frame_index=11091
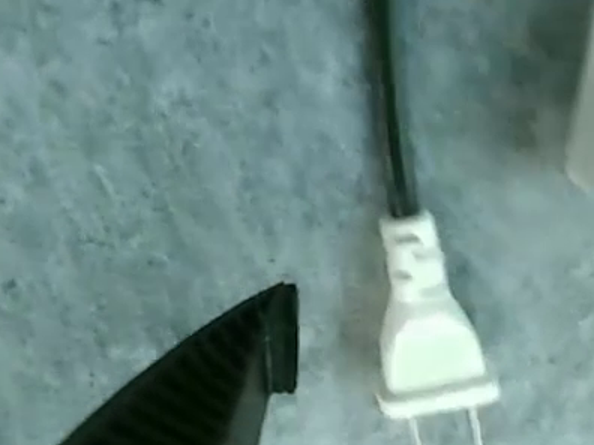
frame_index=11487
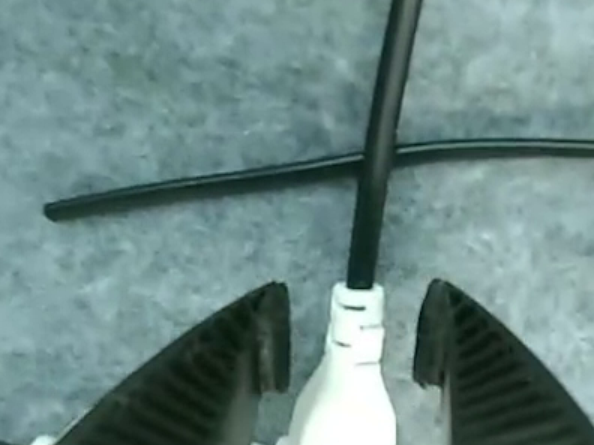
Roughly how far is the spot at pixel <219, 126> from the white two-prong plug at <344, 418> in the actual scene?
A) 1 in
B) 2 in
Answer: B
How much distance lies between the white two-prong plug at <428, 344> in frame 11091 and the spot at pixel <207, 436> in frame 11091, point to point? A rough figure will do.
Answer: 2 in
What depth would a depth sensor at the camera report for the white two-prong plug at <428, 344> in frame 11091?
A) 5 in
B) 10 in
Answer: A
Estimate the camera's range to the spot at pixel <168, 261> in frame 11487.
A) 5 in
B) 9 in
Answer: A
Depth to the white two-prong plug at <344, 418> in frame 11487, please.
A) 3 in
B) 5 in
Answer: B
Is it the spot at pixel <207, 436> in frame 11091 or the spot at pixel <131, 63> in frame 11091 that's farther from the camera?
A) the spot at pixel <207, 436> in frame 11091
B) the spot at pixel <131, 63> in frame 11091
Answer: B
